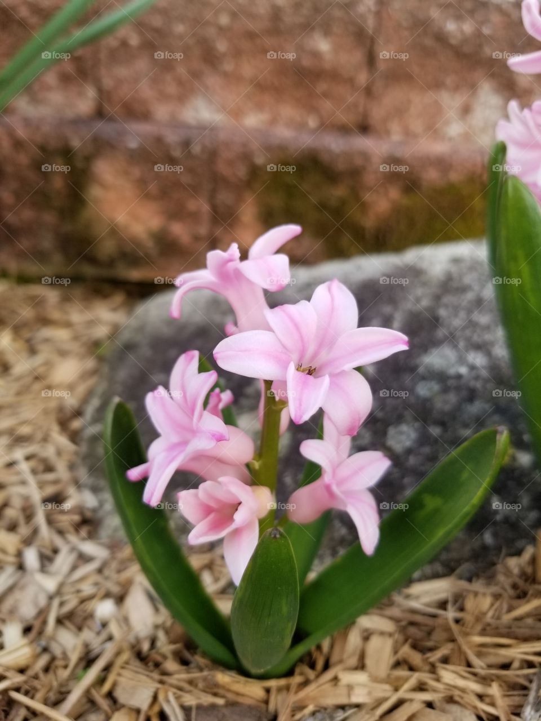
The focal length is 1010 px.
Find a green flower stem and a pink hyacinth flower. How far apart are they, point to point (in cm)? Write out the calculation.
Green flower stem: pixel (269, 448), depth: about 25.9 cm
Pink hyacinth flower: pixel (314, 356), depth: about 23.9 cm
Difference across the image: about 2.6 cm
Depth difference = 25.9 - 23.9 = 2.0 cm
Total distance = sqrt(difference across the image^2 + depth difference^2) = sqrt(2.6^2 + 2.0^2) = 3.3 cm
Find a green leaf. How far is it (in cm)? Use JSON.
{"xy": [160, 541], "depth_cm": 27.5}
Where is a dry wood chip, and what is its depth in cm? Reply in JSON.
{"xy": [378, 655], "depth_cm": 30.5}
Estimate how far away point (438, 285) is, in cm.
43.4
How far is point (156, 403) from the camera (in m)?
0.246
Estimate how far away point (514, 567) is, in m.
0.333
